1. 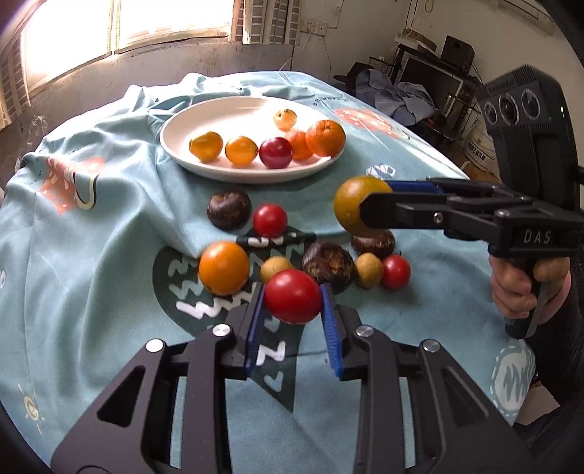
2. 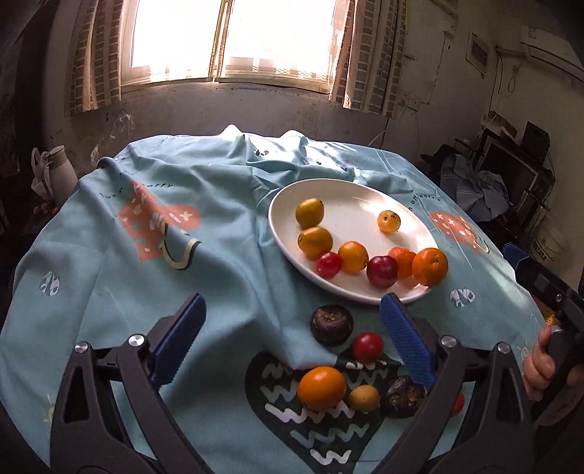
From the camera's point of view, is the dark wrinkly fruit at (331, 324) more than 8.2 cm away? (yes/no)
Yes
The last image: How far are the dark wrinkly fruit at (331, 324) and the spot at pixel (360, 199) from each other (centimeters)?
25.9 cm
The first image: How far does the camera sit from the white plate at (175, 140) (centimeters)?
25.5 cm
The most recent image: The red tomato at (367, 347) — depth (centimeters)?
17.4 cm
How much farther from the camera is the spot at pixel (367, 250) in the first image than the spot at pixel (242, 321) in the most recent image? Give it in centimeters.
3.0 cm
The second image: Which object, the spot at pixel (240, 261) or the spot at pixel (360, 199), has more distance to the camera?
The spot at pixel (360, 199)
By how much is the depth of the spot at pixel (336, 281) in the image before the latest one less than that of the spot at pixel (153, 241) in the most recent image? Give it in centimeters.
7.6 cm
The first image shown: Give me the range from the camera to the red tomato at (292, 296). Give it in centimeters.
10.7 cm
